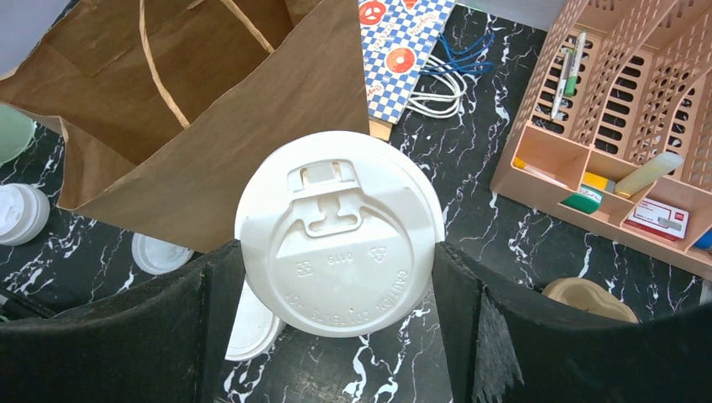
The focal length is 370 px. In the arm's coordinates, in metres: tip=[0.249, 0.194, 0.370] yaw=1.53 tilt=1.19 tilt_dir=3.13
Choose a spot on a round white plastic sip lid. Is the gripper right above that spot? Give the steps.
Round white plastic sip lid: pixel (339, 228)
Where the gripper would land: (337, 248)
Gap right in the image ~ 0.002 m
Gap up in the image ~ 0.005 m
Image right, in the arm's axes = (cos(yaw), sin(yaw)) = (cos(1.53), sin(1.53)) = (0.041, 0.999)
Image up, in the arm's axes = (-sin(yaw), cos(yaw)) = (-0.999, 0.041)
Move = gap right * image right + gap up * image up = 0.002 * (0.041, 0.999) + 0.005 * (-0.999, 0.041) = (-0.005, 0.002) m
New position = tip + move = (0.249, 0.194) + (-0.005, 0.002) = (0.244, 0.196) m
Length of the move = sqrt((-0.005)**2 + 0.002**2) = 0.005 m
Lined up (within 0.02 m)? 0.005 < 0.02, so yes
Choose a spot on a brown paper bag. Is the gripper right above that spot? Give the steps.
Brown paper bag: pixel (107, 112)
Where the gripper would land: (337, 248)
Gap right in the image ~ -0.213 m
Gap up in the image ~ 0.145 m
Image right, in the arm's axes = (cos(yaw), sin(yaw)) = (cos(1.53), sin(1.53)) = (0.041, 0.999)
Image up, in the arm's axes = (-sin(yaw), cos(yaw)) = (-0.999, 0.041)
Move = gap right * image right + gap up * image up = -0.213 * (0.041, 0.999) + 0.145 * (-0.999, 0.041) = (-0.154, -0.207) m
New position = tip + move = (0.249, 0.194) + (-0.154, -0.207) = (0.095, -0.013) m
Length of the move = sqrt((-0.154)**2 + (-0.207)**2) = 0.258 m
Lined up (within 0.02 m)? 0.258 >= 0.02, so no
